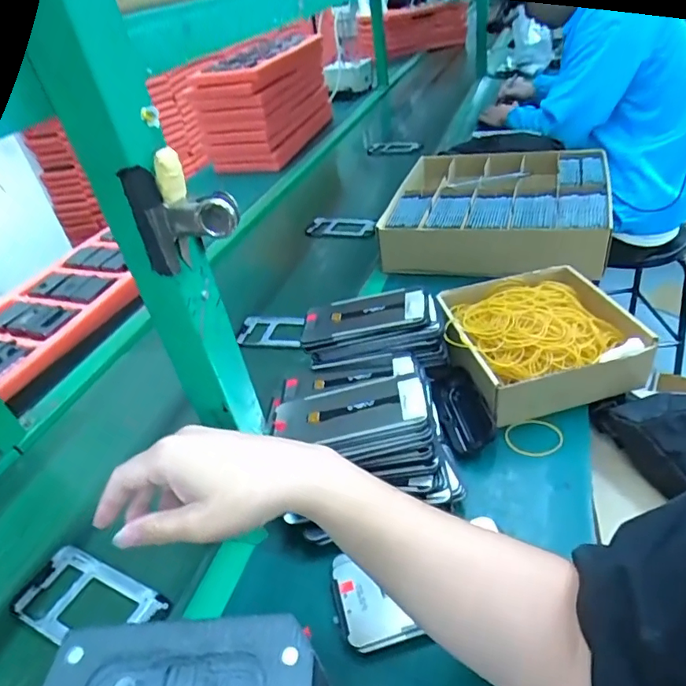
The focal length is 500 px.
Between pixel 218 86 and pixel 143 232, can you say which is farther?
pixel 218 86

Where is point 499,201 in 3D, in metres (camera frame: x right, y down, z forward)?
(0.266, -0.240, 0.855)

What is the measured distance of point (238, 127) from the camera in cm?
138.2

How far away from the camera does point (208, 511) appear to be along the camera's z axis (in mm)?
314

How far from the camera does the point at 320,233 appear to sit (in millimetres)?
1104

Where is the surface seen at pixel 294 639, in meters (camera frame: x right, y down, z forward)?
(-0.020, 0.121, 0.205)

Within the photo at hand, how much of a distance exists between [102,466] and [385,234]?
1.824 feet

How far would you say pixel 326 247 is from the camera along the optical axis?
1123mm

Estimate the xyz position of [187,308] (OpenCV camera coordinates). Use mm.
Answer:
(-115, -25, 375)

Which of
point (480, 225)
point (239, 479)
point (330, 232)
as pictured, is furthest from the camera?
point (330, 232)

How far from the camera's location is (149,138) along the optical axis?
31.8 centimetres

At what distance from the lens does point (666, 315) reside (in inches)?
79.37

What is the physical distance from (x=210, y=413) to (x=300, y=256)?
1125mm

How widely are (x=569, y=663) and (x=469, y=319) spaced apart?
15.59 inches

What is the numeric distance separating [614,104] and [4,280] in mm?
1919

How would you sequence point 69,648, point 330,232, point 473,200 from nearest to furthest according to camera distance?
point 69,648, point 473,200, point 330,232

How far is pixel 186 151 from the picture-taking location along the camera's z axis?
2494mm

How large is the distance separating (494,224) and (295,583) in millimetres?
613

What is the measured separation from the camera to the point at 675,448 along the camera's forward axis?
507 mm

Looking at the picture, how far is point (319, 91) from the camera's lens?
5.684 feet

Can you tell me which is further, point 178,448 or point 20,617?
point 20,617

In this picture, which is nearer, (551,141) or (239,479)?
(239,479)

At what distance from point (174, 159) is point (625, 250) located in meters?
1.335
